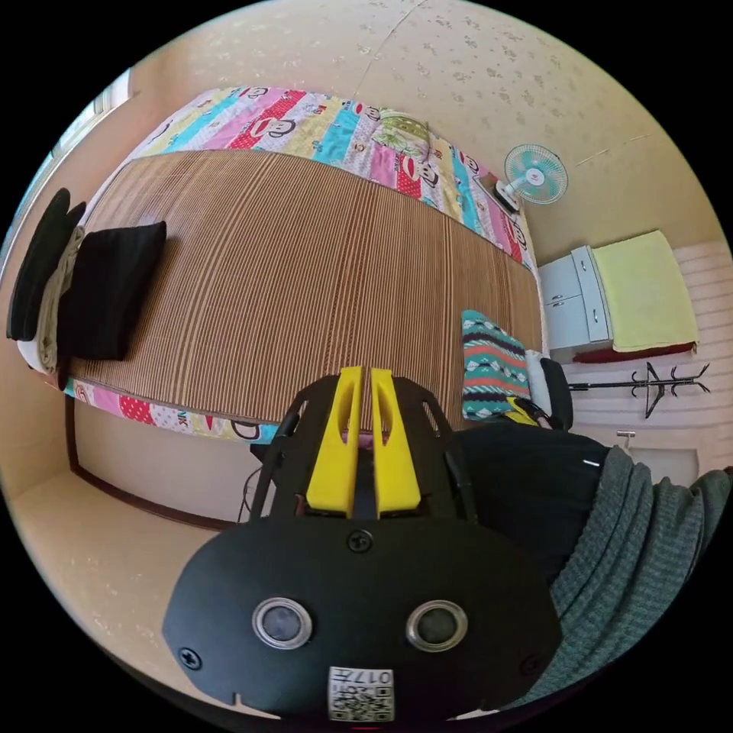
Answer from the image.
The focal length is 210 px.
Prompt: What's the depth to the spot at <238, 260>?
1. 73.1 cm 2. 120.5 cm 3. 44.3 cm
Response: 3

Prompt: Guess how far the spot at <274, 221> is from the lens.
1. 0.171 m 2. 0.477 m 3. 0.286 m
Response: 2

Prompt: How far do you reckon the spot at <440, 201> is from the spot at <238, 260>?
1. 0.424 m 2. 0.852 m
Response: 2

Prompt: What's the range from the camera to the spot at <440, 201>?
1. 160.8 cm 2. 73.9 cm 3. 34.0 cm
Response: 2

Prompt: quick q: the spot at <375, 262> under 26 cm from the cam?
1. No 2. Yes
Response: 1

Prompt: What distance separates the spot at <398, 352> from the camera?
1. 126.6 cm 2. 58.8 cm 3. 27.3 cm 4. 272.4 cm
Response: 2

